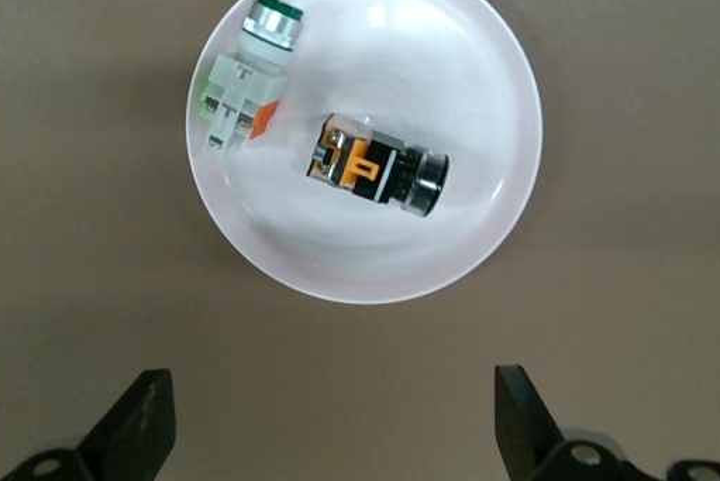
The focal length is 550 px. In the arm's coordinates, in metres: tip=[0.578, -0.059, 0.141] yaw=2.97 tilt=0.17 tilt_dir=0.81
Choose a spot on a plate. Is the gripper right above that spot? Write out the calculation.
Plate: at (405, 52)
Spot straight below the gripper: (372, 217)
Gap right in the image: about 0.018 m
Gap up in the image: about 0.091 m
Image right, in the arm's axes = (cos(yaw), sin(yaw)) = (cos(2.97), sin(2.97)) = (-0.985, 0.171)
Image up, in the arm's axes = (-sin(yaw), cos(yaw)) = (-0.171, -0.985)
Move = gap right * image right + gap up * image up = 0.018 * (-0.985, 0.171) + 0.091 * (-0.171, -0.985) = (-0.033, -0.087) m
Goal = tip + move = (0.578, -0.059) + (-0.033, -0.087) = (0.545, -0.146) m
Distance to move = sqrt((-0.033)^2 + (-0.087)^2) = 0.093 m
Lined up (within 0.02 m)? 0.093 >= 0.02, so no
